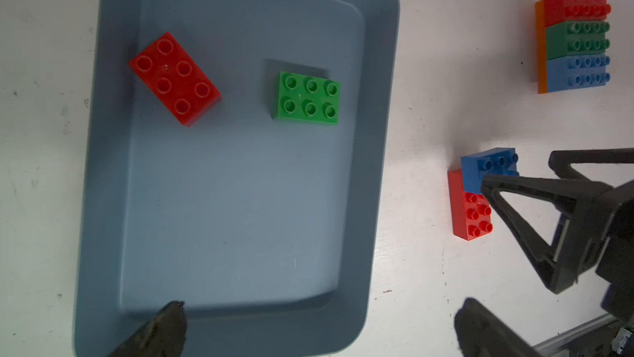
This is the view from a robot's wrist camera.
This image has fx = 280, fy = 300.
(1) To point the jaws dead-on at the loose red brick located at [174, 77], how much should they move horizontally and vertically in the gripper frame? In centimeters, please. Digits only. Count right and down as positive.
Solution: (-9.7, -5.0)
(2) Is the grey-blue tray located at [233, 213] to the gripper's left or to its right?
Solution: left
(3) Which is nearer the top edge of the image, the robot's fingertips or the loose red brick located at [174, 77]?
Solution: the loose red brick located at [174, 77]
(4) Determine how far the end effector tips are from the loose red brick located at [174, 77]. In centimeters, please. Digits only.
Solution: 16.2
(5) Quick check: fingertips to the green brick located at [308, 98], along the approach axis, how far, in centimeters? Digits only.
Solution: 14.2
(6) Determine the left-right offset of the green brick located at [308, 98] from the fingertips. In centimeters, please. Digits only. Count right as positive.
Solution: -1.2
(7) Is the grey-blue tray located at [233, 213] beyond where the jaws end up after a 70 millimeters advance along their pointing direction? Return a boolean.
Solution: true
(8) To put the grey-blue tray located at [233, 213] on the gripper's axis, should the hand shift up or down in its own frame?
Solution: down
